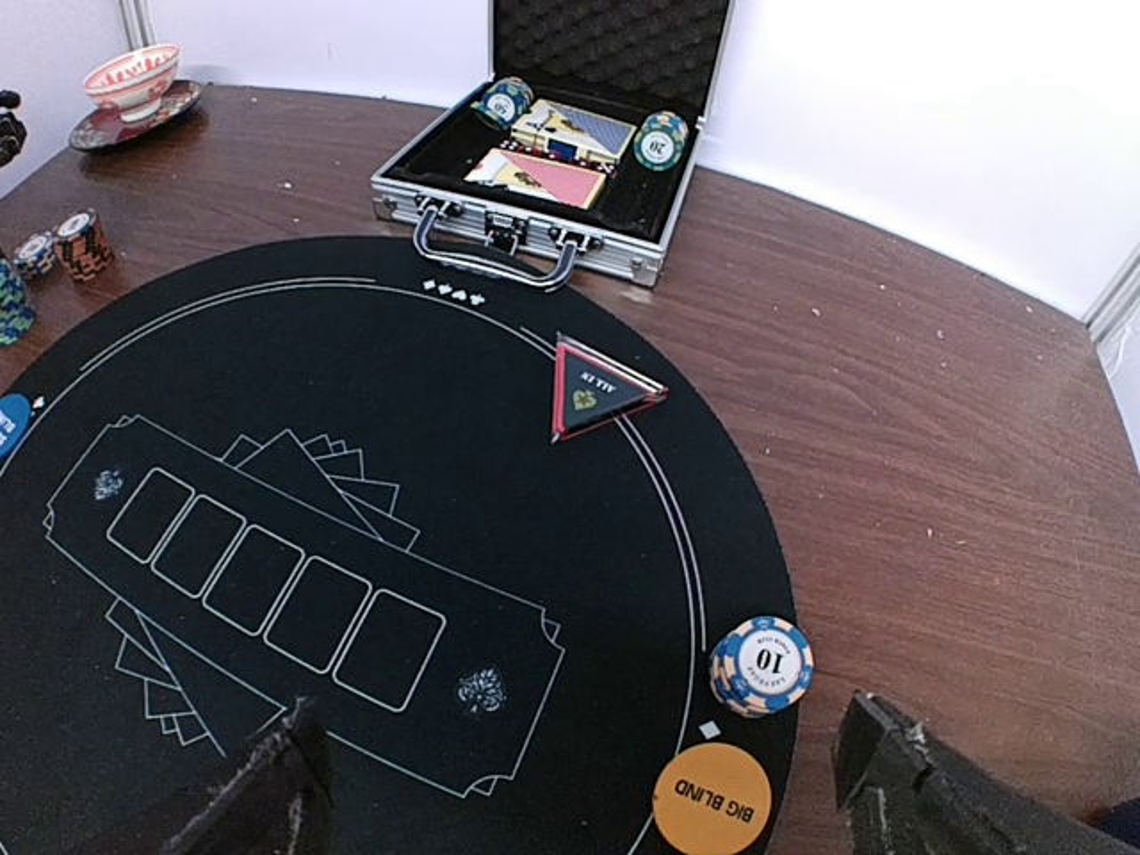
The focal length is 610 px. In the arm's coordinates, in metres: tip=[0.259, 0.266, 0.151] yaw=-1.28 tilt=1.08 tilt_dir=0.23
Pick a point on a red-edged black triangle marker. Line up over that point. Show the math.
Red-edged black triangle marker: at (599, 390)
Spot straight below the gripper: (551, 789)
Gap right in the picture: about 0.022 m
Gap up in the picture: about 0.194 m
Picture right, in the arm's axes = (cos(yaw), sin(yaw)) = (cos(-1.28), sin(-1.28)) = (0.287, -0.958)
Picture up, in the arm's axes = (-sin(yaw), cos(yaw)) = (0.958, 0.287)
Move = gap right * picture right + gap up * picture up = 0.022 * (0.287, -0.958) + 0.194 * (0.958, 0.287) = (0.192, 0.035) m
Goal = tip + move = (0.259, 0.266) + (0.192, 0.035) = (0.451, 0.301) m
Distance to move = sqrt(0.192^2 + 0.035^2) = 0.195 m
Already lined up (within 0.02 m)? 0.195 >= 0.02, so no
